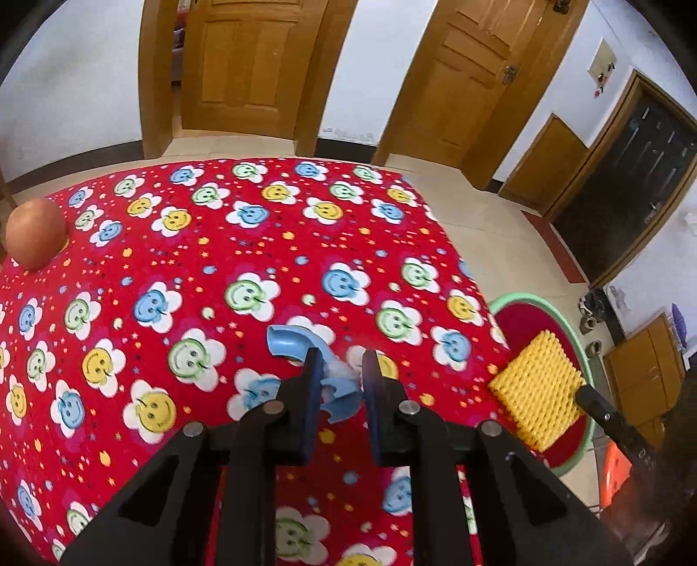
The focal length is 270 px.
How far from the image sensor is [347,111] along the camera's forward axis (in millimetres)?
1160

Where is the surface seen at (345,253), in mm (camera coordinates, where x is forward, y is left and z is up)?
(226, 0, 29)

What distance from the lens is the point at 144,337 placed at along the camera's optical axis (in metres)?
0.138

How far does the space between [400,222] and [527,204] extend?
244.9 centimetres

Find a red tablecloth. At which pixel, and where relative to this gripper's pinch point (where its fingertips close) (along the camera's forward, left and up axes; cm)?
(244, 244), offset (7.2, 8.0, 7.0)

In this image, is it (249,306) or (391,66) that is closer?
(249,306)

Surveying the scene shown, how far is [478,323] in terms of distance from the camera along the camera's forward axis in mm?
218

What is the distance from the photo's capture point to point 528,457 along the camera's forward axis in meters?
0.046

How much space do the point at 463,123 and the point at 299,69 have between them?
1188mm

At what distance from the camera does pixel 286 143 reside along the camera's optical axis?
4.531ft

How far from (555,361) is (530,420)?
0.056 metres

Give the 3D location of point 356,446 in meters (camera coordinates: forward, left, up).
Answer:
(0.139, -0.007, -0.094)

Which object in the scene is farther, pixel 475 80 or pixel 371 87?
pixel 475 80

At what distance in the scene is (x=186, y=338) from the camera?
0.483 feet

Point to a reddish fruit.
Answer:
[35, 233]

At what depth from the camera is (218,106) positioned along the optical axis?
1.186 meters

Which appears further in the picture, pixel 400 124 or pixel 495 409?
pixel 400 124

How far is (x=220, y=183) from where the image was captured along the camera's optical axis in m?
0.238

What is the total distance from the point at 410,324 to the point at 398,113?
4.677ft
